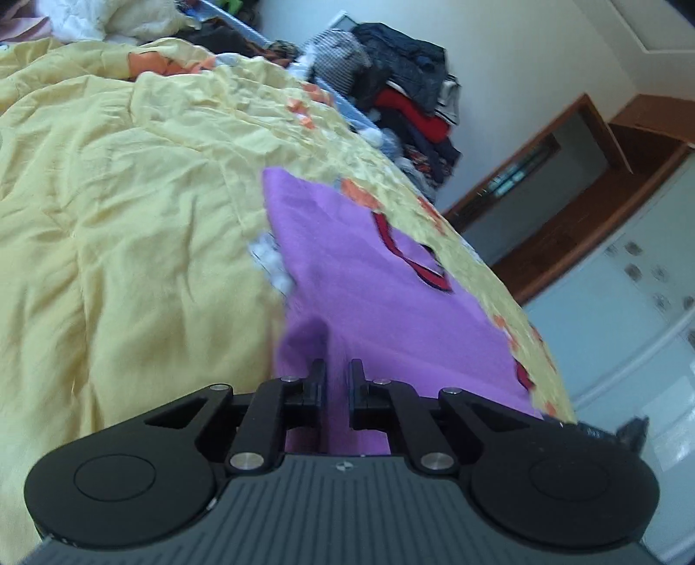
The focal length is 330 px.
Question: So how far away from us is the spot at pixel (560, 215) in this picture (cm)? Reply in plain English.
Answer: That's 253.8 cm.

Question: Checking: how far is the small purple garment located at (369, 296) from my camera right now (cm)? Reply in plain English.
Answer: The small purple garment located at (369, 296) sits about 27.2 cm away.

Question: Compared with the yellow bedspread located at (130, 217), is the spot at pixel (557, 83) farther from the camera? Answer yes or no.
Answer: Yes

Question: I wonder if the spot at pixel (137, 409) is further away from the camera than the spot at pixel (375, 94). Answer yes or no.
Answer: No

Question: Which has the larger distance to the camera, the spot at pixel (386, 389) or the spot at pixel (495, 354)? Reply in plain English.
Answer: The spot at pixel (495, 354) lies farther out.

Question: Tell me the distance from the viewpoint to the spot at pixel (599, 333). Give it in cm. Reply in plain English.
Answer: The depth is 111.9 cm.

Question: Please estimate how far the small purple garment located at (369, 296) lies from the spot at pixel (375, 94). Give it in cm. Reply in plain English.
Answer: Looks like 191.7 cm.

